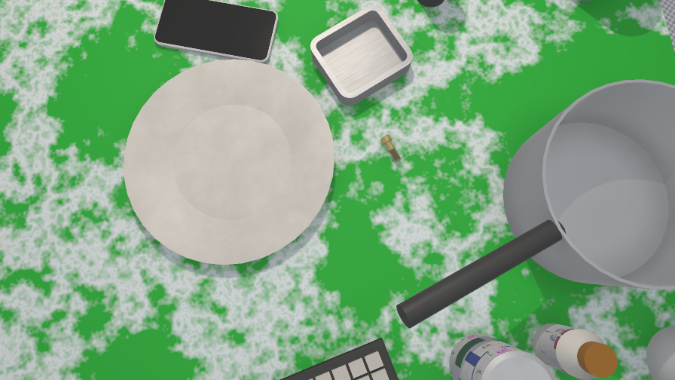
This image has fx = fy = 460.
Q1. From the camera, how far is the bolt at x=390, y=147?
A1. 54.6 cm

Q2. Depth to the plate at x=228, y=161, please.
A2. 55.1 cm

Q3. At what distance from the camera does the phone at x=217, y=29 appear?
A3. 57.7 cm

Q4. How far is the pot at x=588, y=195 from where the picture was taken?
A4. 54.0 cm

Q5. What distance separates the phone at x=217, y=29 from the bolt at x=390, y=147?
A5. 26.3 cm

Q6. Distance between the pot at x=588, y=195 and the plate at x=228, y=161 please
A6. 42.6 cm

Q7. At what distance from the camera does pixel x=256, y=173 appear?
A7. 54.8 cm

